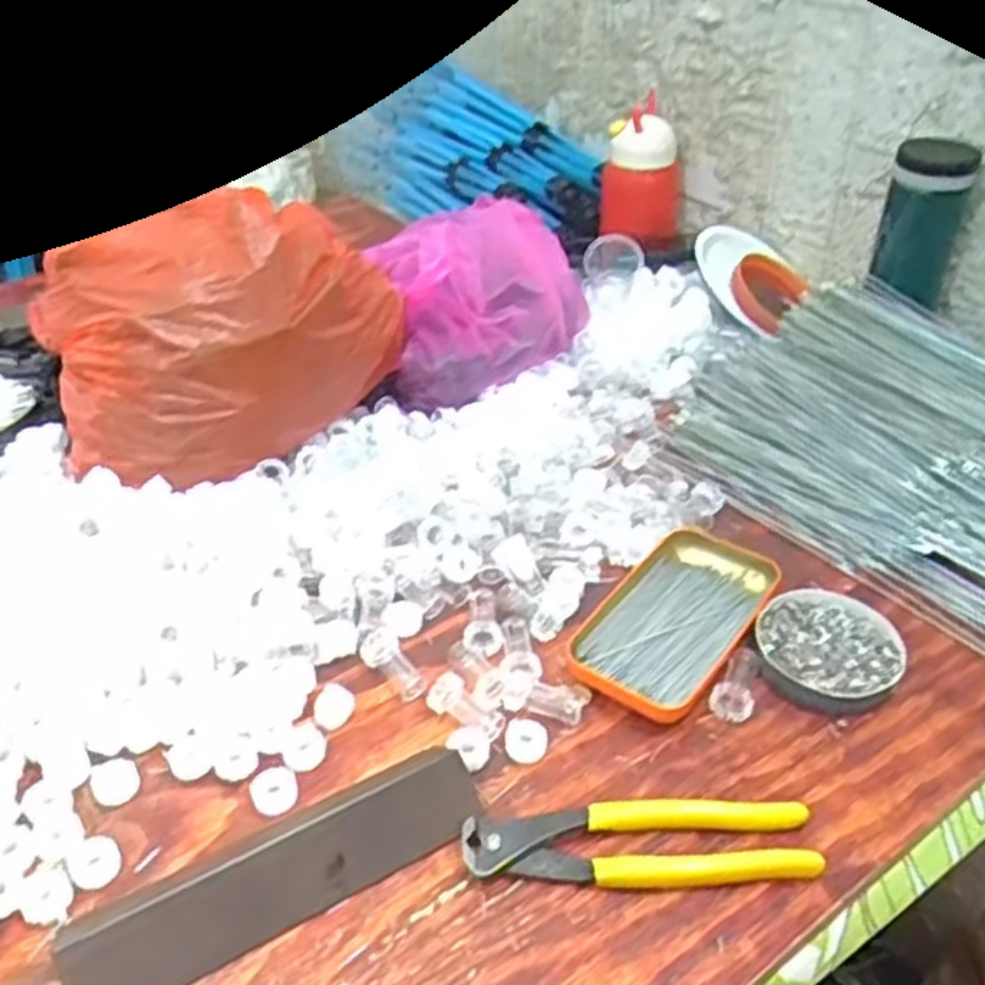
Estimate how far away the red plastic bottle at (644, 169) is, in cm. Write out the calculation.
Edges: (652, 88), (645, 249)
Real size parallel to the image plane: about 16.3 cm
Apparent size = sqrt((652 - 645)^2 + (249 - 88)^2) = 161 px
Focal length: about 960 px
Depth = focal length * real size / apparent size = 960 * 16.3 / 161 = 97.2 cm
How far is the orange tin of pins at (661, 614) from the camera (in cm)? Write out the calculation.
Edges: (728, 542), (616, 703)
Real size parallel to the image plane: about 11.6 cm
Apparent size = sqrt((728 - 616)^2 + (703 - 542)^2) = 196 px
Depth = focal length * real size / apparent size = 960 * 11.6 / 196 = 56.8 cm
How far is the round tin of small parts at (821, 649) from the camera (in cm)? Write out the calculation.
Edges: (756, 647), (907, 648)
Real size parallel to the image plane: about 8.8 cm
Apparent size = sqrt((907 - 756)^2 + (648 - 647)^2) = 151 px
Depth = focal length * real size / apparent size = 960 * 8.8 / 151 = 55.9 cm
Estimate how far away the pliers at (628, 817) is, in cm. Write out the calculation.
Edges: (467, 869), (815, 851)
Real size parallel to the image plane: about 16.6 cm
Apparent size = sqrt((815 - 467)^2 + (869 - 851)^2) = 348 px
Depth = focal length * real size / apparent size = 960 * 16.6 / 348 = 45.8 cm
